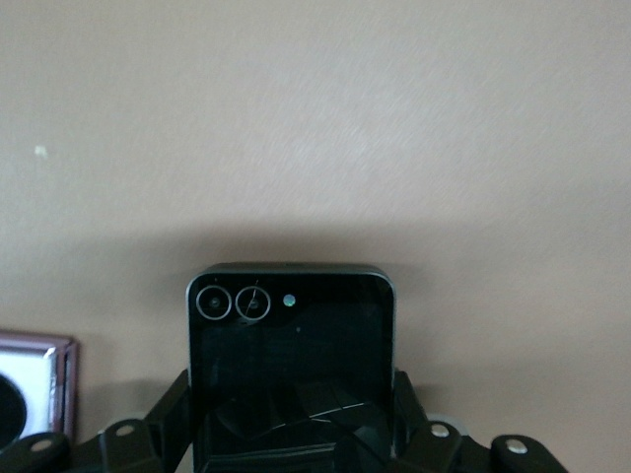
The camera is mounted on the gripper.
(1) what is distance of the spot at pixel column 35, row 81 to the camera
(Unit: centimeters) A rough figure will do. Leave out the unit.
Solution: 13
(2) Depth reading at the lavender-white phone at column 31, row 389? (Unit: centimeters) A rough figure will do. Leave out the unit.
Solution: 13
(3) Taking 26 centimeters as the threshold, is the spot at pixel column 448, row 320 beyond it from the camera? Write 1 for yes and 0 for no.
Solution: 0
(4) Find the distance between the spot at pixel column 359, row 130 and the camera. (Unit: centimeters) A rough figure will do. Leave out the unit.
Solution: 14
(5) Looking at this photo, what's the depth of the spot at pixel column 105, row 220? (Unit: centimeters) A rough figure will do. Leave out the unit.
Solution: 14
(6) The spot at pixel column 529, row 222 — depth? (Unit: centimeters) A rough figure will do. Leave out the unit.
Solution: 14
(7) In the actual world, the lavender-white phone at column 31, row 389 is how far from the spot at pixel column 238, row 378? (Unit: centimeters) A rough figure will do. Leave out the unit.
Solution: 7
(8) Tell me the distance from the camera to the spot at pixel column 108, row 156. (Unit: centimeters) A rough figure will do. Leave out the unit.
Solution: 14
